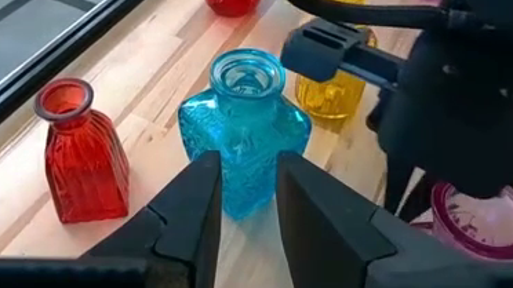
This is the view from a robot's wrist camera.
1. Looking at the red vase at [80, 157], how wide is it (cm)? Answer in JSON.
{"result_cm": 5.2}
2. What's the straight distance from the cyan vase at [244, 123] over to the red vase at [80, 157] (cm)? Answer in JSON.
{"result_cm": 11.3}
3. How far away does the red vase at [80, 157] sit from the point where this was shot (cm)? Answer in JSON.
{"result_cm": 29.7}
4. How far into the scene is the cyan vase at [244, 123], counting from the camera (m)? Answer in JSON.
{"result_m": 0.271}
